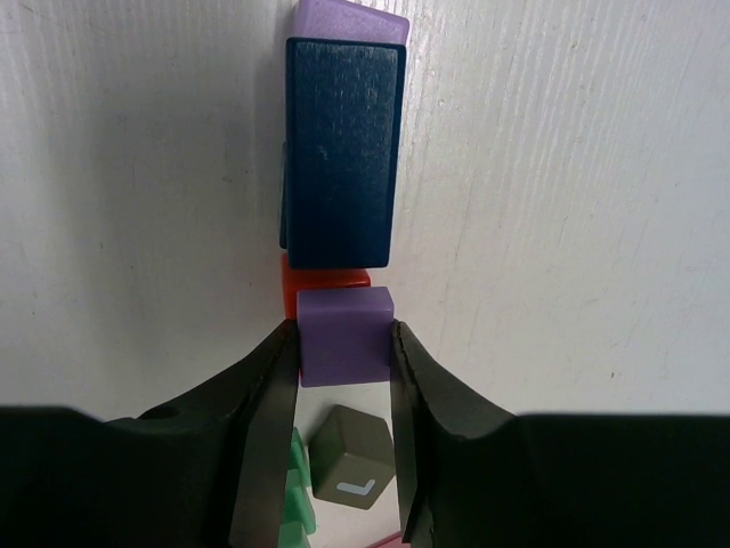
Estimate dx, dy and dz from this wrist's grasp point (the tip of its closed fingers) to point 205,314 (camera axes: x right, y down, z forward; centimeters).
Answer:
(-5.7, -0.3, 2.8)

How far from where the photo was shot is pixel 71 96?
137 millimetres

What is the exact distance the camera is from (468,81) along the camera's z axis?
15.8 cm

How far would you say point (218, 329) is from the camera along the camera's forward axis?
181 millimetres

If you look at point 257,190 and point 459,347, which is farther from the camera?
point 459,347

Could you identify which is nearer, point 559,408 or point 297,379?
point 297,379

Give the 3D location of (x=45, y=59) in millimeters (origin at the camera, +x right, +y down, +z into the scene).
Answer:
(-96, -66, 132)

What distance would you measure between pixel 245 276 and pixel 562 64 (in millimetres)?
142

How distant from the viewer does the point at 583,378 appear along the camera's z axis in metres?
0.23

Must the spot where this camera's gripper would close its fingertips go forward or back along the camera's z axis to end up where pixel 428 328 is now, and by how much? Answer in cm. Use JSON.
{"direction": "forward", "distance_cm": 5.0}

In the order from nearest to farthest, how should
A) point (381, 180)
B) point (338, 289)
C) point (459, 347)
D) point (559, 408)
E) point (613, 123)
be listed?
point (381, 180) < point (338, 289) < point (613, 123) < point (459, 347) < point (559, 408)

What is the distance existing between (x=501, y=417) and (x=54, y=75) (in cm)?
15.7

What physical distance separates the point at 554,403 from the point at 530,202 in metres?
0.12

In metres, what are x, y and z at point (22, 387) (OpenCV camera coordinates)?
(-0.137, 0.043, 0.176)

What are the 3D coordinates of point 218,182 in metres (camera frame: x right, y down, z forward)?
(-0.052, -0.035, 0.157)

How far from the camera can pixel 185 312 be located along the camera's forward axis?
0.17m

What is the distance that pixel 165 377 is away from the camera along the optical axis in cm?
18.6

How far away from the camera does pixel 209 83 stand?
5.63 inches

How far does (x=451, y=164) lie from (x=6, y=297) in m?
0.17

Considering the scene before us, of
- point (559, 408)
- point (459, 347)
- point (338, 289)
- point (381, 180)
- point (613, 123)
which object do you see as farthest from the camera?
point (559, 408)

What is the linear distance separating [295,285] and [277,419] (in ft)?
0.19

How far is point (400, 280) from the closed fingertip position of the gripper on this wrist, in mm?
46

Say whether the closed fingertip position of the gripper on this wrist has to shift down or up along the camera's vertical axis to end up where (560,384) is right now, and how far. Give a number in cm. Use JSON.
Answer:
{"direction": "down", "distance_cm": 3.7}

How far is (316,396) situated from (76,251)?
0.370 feet

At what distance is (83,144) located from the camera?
0.14m

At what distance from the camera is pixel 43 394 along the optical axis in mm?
179

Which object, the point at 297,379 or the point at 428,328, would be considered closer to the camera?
the point at 297,379
